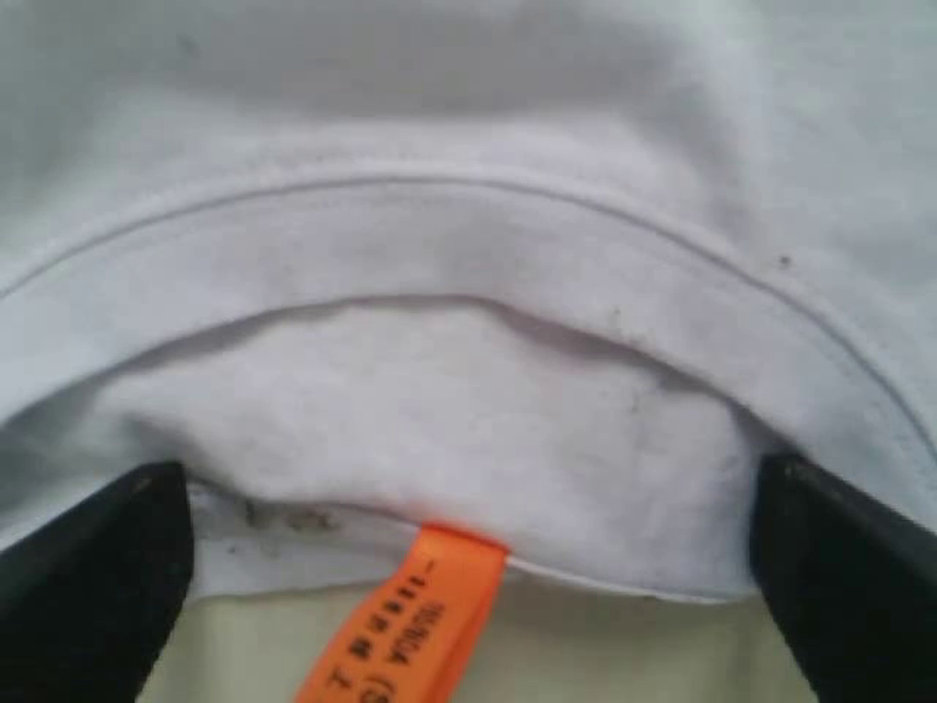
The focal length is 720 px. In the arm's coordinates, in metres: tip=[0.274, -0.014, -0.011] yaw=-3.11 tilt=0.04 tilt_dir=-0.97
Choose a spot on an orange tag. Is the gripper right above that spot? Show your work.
Orange tag: at (403, 623)
Where the gripper would land: (476, 511)
Error right in the picture ≈ -0.009 m
Error up in the picture ≈ 0.000 m
Picture right, in the arm's axes = (cos(yaw), sin(yaw)) = (cos(-3.11), sin(-3.11)) = (-1.000, -0.032)
Picture up, in the arm's axes = (-sin(yaw), cos(yaw)) = (0.032, -1.000)
Move = error right × picture right + error up × picture up = -0.009 × (-1.000, -0.032) + 0.000 × (0.032, -1.000) = (0.009, 0.000) m
Target = tip + move = (0.274, -0.014) + (0.009, 0.000) = (0.283, -0.014) m
Distance to move = √(0.009² + 0.000²) = 0.009 m
Lined up (within 0.02 m)? 0.009 < 0.02, so yes
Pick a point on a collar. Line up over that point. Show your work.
Collar: at (441, 236)
Where the gripper would land: (476, 511)
Error right in the picture ≈ -0.006 m
Error up in the picture ≈ 0.044 m
Picture right, in the arm's axes = (cos(yaw), sin(yaw)) = (cos(-3.11), sin(-3.11)) = (-1.000, -0.032)
Picture up, in the arm's axes = (-sin(yaw), cos(yaw)) = (0.032, -1.000)
Move = error right × picture right + error up × picture up = -0.006 × (-1.000, -0.032) + 0.044 × (0.032, -1.000) = (0.007, -0.044) m
Target = tip + move = (0.274, -0.014) + (0.007, -0.044) = (0.281, -0.058) m
Distance to move = √(0.007² + (-0.044)²) = 0.045 m
Already lined up (within 0.02 m)? 0.045 ≥ 0.02, so no
